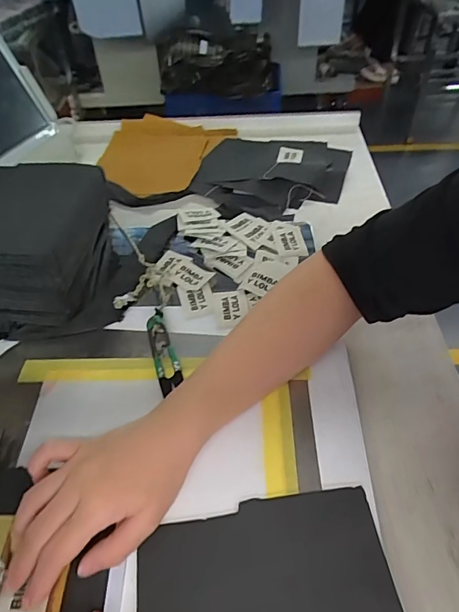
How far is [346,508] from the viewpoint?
32.2 centimetres

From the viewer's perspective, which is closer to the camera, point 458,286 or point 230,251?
point 458,286

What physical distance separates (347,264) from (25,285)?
284mm

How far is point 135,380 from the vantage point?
40.2 centimetres

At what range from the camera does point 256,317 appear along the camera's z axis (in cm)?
37.7

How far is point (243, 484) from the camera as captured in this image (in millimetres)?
338

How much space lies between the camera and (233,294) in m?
0.47

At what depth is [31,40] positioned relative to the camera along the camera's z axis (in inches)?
72.69

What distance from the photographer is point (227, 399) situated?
1.146 ft

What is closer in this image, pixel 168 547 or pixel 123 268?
pixel 168 547

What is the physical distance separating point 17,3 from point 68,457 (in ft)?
6.61

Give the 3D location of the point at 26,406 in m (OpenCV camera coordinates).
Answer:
(-0.177, 0.088, 0.387)

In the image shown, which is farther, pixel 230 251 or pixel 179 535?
pixel 230 251

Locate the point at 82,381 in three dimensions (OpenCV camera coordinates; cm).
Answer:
(-13.3, 6.9, 40.2)

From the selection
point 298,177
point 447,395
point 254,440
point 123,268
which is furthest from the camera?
point 298,177

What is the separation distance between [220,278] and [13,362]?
0.22m

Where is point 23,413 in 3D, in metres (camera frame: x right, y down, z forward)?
(-0.178, 0.093, 0.383)

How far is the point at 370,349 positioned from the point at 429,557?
180mm

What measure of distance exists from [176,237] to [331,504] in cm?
34.3

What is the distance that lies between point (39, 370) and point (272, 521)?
246mm

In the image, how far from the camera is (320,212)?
0.61m

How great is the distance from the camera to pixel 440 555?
0.32 meters

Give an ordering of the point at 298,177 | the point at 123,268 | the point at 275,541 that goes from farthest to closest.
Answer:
the point at 298,177 → the point at 123,268 → the point at 275,541
